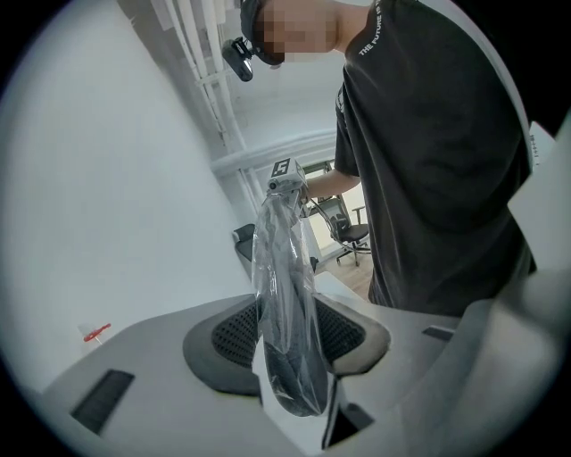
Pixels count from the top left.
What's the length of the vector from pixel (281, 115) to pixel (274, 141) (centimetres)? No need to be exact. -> 79 centimetres
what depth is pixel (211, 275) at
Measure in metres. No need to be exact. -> 0.71 metres
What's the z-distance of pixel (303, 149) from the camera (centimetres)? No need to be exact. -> 196 centimetres
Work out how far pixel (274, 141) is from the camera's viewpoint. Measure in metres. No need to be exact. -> 1.71 metres
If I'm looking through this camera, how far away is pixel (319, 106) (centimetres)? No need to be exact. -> 200 centimetres
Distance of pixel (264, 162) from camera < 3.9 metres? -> Yes
